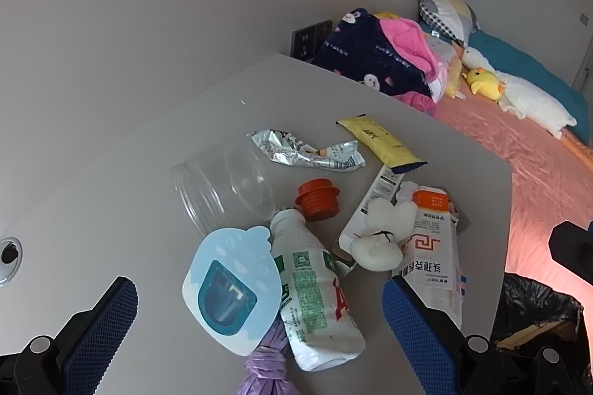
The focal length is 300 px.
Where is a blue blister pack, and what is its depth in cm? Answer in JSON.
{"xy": [228, 288], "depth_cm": 20.9}
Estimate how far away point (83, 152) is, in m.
0.329
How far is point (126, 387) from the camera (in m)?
0.190
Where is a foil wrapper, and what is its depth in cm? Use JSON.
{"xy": [304, 151], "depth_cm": 33.0}
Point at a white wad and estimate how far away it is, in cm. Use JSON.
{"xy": [382, 234], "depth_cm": 23.6}
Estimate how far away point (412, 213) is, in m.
0.242
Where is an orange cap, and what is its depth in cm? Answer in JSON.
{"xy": [316, 200], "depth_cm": 27.6}
